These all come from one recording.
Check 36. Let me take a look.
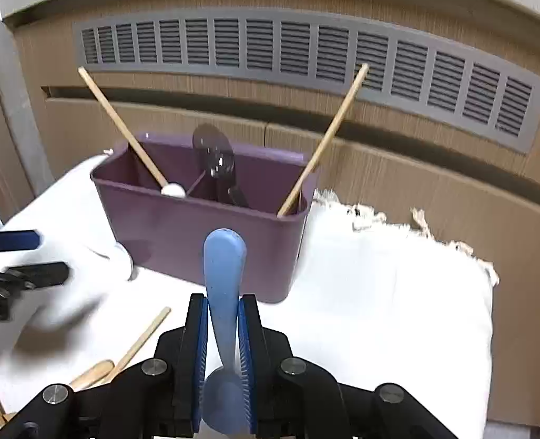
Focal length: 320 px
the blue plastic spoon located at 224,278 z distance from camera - 11.7 cm
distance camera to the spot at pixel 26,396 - 18.1 cm
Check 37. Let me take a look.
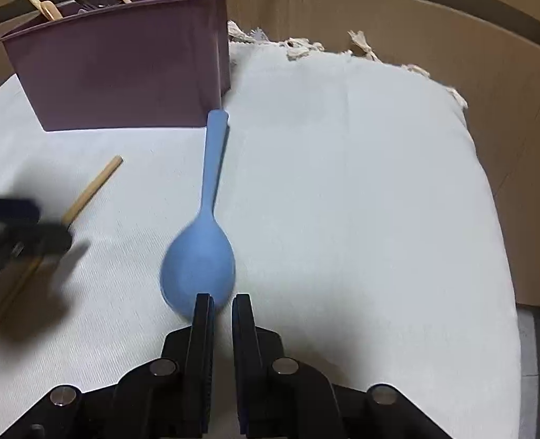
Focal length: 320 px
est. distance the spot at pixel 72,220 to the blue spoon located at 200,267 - 10.0 cm
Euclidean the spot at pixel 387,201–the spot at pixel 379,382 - 11.0 cm
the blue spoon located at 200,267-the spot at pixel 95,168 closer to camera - the blue spoon located at 200,267
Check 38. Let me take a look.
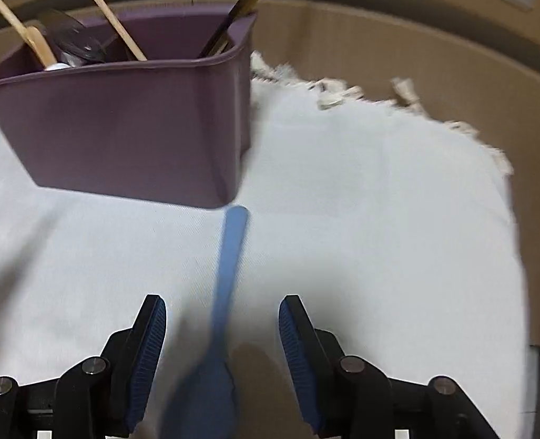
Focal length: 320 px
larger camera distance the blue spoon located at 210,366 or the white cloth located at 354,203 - the white cloth
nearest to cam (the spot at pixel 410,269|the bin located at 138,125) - the bin located at 138,125
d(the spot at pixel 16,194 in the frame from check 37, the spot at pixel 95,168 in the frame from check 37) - 6.9 cm
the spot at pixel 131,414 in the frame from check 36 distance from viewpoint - 5.7 cm
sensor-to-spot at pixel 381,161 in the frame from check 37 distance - 21.8 cm
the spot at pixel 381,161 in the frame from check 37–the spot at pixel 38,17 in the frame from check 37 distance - 32.3 cm
